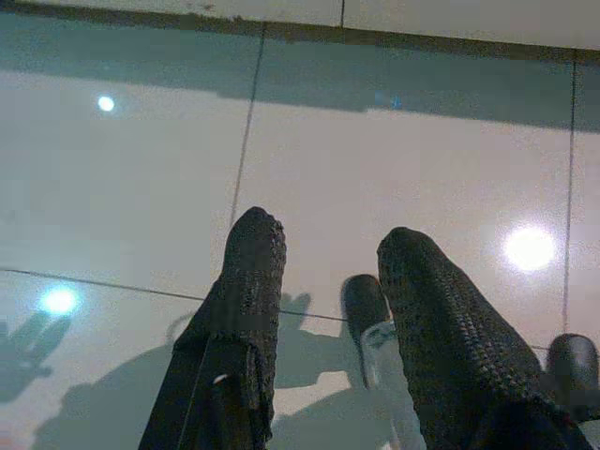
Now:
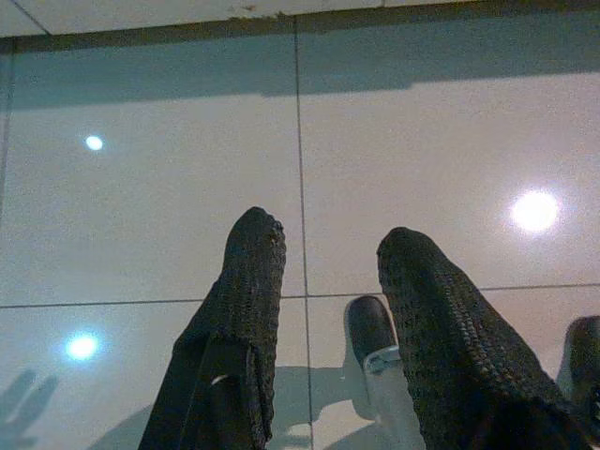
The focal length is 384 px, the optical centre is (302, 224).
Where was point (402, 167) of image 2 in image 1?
[337, 192]
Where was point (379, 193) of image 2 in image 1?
[308, 214]
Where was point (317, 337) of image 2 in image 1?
hidden
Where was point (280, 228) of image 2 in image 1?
on the gripper
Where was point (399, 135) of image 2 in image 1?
[341, 159]
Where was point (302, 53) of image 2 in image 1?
[263, 60]
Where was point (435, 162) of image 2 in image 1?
[371, 193]
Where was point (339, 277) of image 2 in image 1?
hidden
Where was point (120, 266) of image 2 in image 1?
[47, 239]
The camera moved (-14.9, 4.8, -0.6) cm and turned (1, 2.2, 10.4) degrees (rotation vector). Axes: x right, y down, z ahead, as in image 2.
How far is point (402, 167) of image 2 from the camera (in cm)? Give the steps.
In image 1: (337, 192)
Lens distortion: small
Corrected for the turn = (337, 192) rotated by (-1, -2.2, -10.4) degrees = (317, 194)
Disparity in x = 317 - 402 = -85 px
Pixels from centre = 317 - 302 = 15 px
Depth = (focal length * move right - pixels from centre * move ahead) / disparity = (384 * (-14.9) - 15 * (-0.6)) / (-85) = (-5721.6 - (-9)) / (-85) = -5712.6 / (-85) = 67.2 cm
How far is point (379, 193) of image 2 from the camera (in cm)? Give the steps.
In image 1: (308, 214)
Lens distortion: small
Corrected for the turn = (308, 214) rotated by (-1, -2.2, -10.4) degrees = (292, 221)
Disparity in x = 292 - 379 = -87 px
Pixels from centre = 292 - 302 = -10 px
Depth = (focal length * move right - pixels from centre * move ahead) / disparity = (384 * (-14.9) - (-10) * (-0.6)) / (-87) = (-5721.6 - 6) / (-87) = -5727.6 / (-87) = 65.8 cm
